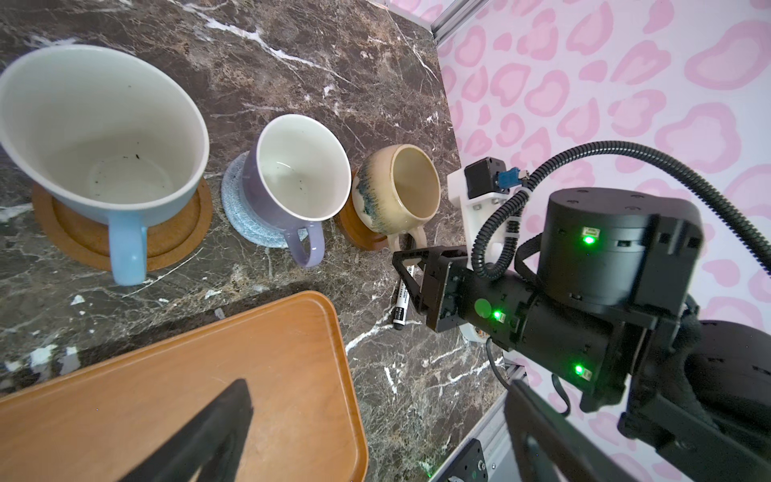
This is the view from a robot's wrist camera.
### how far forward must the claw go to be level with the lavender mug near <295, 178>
24.2 centimeters

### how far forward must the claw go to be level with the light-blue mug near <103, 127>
14.1 centimeters

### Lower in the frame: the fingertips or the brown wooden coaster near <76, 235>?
the fingertips

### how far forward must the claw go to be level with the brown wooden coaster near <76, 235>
11.7 centimeters

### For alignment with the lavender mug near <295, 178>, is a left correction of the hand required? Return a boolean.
true

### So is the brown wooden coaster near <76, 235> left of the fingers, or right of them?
left

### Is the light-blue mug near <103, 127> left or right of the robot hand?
left

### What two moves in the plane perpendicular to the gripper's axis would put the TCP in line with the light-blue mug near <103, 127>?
left 19.3 centimeters; up 6.9 centimeters

